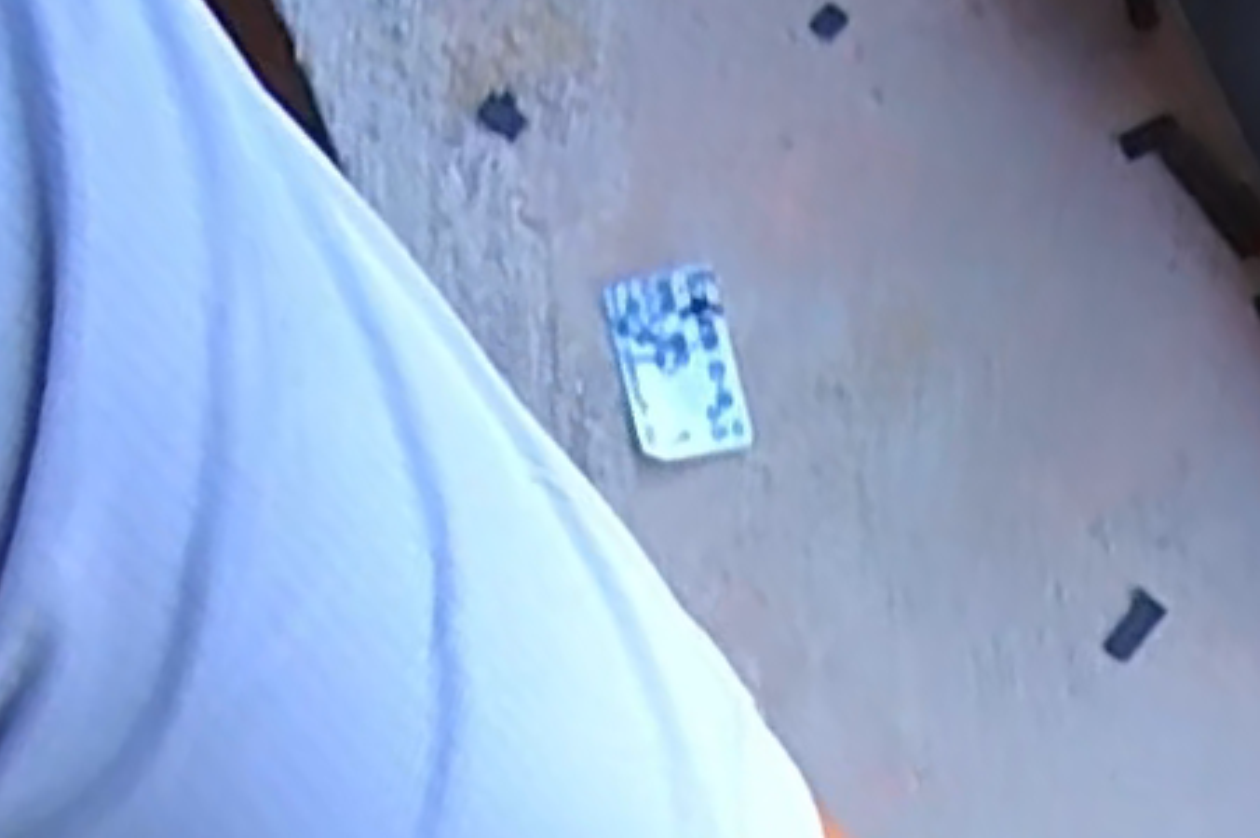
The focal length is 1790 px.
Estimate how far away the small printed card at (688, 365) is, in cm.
47.4
